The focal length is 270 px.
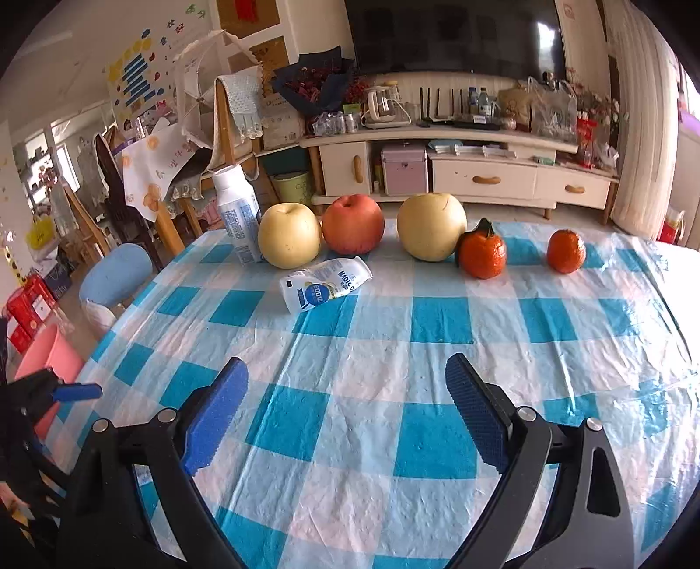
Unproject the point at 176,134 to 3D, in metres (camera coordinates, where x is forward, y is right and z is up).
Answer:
(0.987, -0.847, 0.758)

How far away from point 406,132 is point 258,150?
0.85 metres

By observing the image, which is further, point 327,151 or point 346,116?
point 327,151

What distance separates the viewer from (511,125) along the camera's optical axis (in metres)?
0.97

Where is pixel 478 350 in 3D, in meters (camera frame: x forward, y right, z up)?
(0.197, 0.109, -0.054)

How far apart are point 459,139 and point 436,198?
115.3cm

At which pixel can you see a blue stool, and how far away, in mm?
(116, 273), 524 mm

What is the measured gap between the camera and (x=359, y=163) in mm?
1210

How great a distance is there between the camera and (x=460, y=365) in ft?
0.32

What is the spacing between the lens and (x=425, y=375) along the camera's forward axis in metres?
0.19

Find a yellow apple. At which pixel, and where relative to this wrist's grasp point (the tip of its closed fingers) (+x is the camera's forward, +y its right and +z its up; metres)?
(288, 234), offset (0.159, -0.064, 0.093)

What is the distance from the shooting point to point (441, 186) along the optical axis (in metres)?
1.17

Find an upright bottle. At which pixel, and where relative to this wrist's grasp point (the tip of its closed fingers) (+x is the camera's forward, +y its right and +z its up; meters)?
(236, 214), offset (0.175, -0.136, 0.124)

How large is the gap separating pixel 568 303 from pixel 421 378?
0.18 m

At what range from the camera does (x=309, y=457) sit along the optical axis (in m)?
0.15

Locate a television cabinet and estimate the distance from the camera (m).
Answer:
(459,170), 1.102 m

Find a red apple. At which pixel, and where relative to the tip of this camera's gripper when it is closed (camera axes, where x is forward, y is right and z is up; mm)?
(352, 223), offset (164, 6, 105)

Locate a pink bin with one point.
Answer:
(48,354)

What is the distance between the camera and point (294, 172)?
1.41m

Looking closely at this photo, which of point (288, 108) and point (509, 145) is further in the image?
point (288, 108)

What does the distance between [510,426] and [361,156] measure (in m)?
1.31

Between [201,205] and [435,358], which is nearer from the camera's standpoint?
[435,358]

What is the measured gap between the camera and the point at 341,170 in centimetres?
126.0
